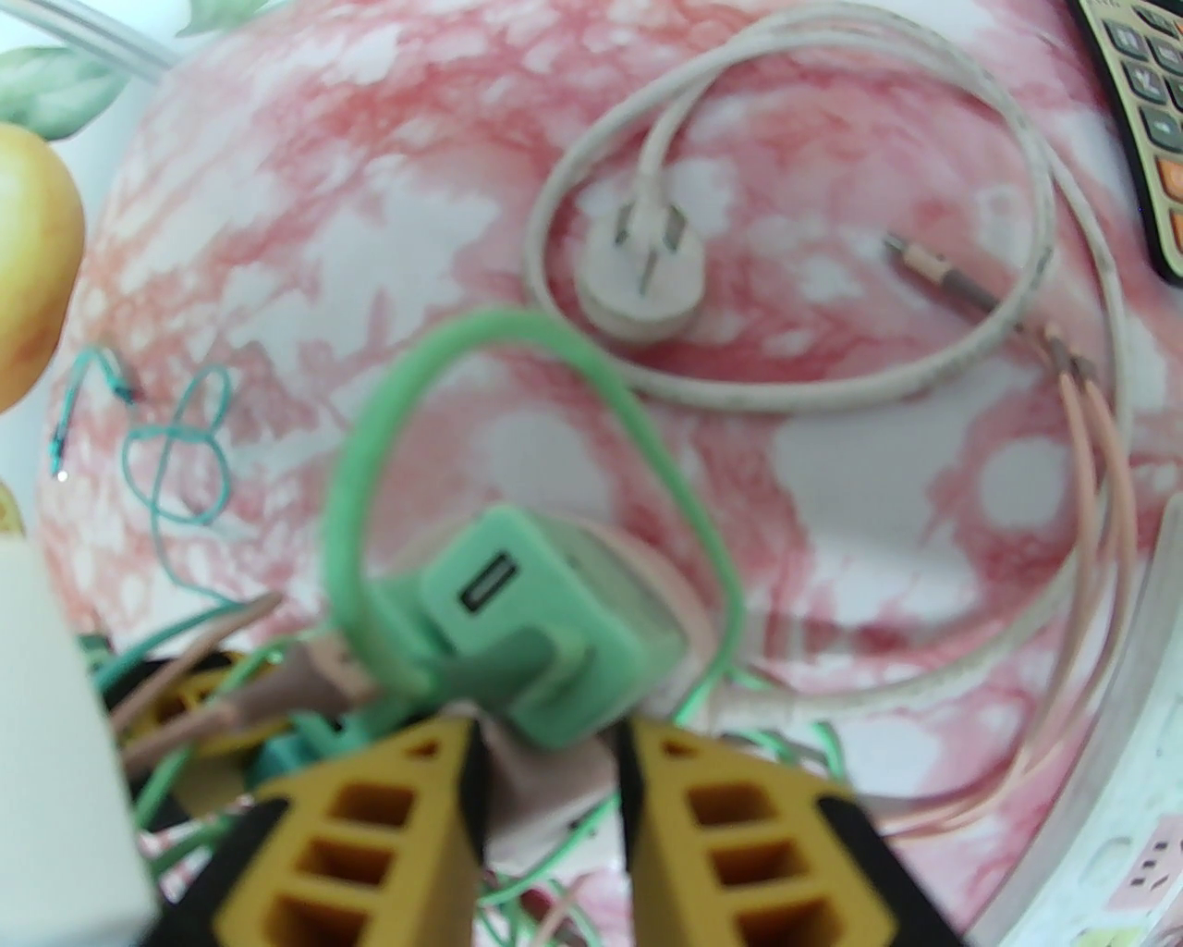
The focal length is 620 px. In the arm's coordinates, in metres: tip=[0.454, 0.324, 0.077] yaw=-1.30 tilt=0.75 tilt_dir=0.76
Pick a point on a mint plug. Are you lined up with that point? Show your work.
Mint plug: at (544, 638)
Where the gripper would land if it went straight down: (579, 747)
Error right in the image ~ -0.004 m
Error up in the image ~ 0.020 m
Image right, in the arm's axes = (cos(yaw), sin(yaw)) = (cos(-1.30), sin(-1.30)) = (0.267, -0.964)
Image up, in the arm's axes = (-sin(yaw), cos(yaw)) = (0.964, 0.267)
Move = error right * image right + error up * image up = -0.004 * (0.267, -0.964) + 0.020 * (0.964, 0.267) = (0.018, 0.009) m
Target = tip + move = (0.454, 0.324) + (0.018, 0.009) = (0.472, 0.333) m
Distance to move = sqrt(0.018**2 + 0.009**2) = 0.02012 m
Lined up (within 0.02 m)? 0.02012 >= 0.02, so no
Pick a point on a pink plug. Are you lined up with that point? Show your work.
Pink plug: at (541, 786)
Where the gripper would land if it went straight down: (579, 747)
Error right in the image ~ -0.009 m
Error up in the image ~ -0.010 m
Image right, in the arm's axes = (cos(yaw), sin(yaw)) = (cos(-1.30), sin(-1.30)) = (0.267, -0.964)
Image up, in the arm's axes = (-sin(yaw), cos(yaw)) = (0.964, 0.267)
Move = error right * image right + error up * image up = -0.009 * (0.267, -0.964) + (-0.010) * (0.964, 0.267) = (-0.012, 0.006) m
Target = tip + move = (0.454, 0.324) + (-0.012, 0.006) = (0.442, 0.330) m
Distance to move = sqrt((-0.012)**2 + 0.006**2) = 0.013 m
Lined up (within 0.02 m)? 0.013 < 0.02, so yes
